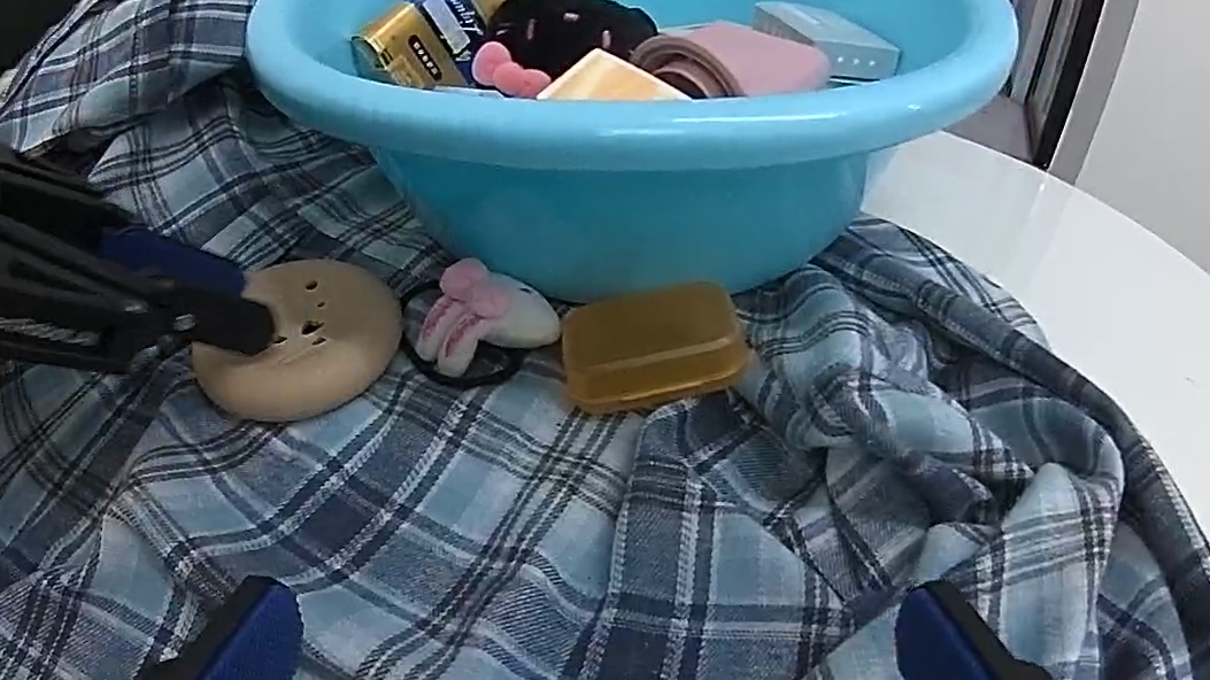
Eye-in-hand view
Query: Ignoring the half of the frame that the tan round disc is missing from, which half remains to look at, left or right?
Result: left
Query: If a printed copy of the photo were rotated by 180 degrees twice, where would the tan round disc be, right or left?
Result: left
